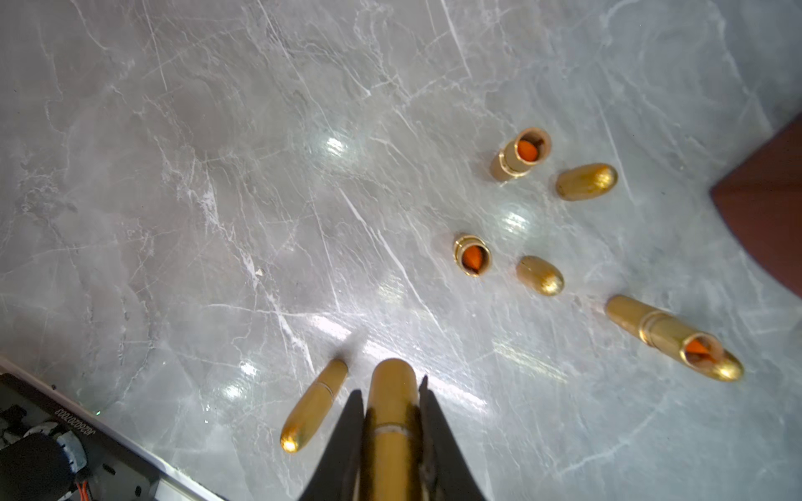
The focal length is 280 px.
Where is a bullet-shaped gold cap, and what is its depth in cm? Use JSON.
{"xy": [307, 414], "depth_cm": 16.4}
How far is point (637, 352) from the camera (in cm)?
18.4
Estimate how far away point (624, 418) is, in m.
0.19
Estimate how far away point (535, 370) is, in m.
0.20
